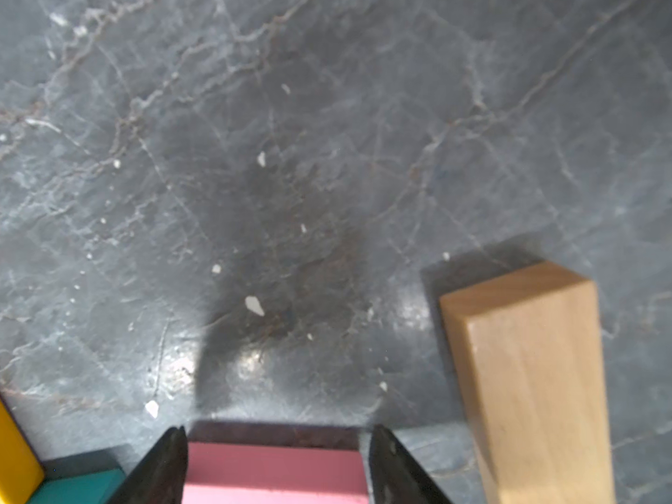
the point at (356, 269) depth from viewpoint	8.9 cm
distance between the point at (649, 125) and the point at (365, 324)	8.0 cm
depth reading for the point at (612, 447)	11.6 cm
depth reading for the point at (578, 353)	8.6 cm
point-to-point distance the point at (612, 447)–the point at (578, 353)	5.6 cm
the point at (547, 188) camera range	8.9 cm
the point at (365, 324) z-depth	9.4 cm
